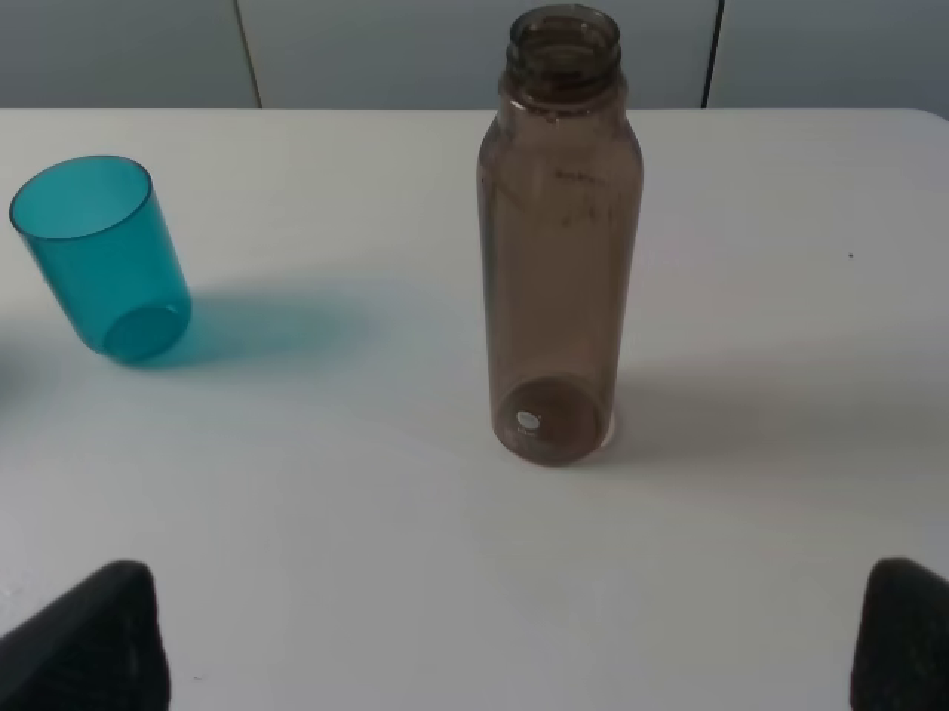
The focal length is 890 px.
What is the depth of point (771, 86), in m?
0.770
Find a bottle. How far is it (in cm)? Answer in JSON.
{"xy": [561, 159], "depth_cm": 32.0}
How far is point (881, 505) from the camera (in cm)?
42.7
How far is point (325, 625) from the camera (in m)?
0.394
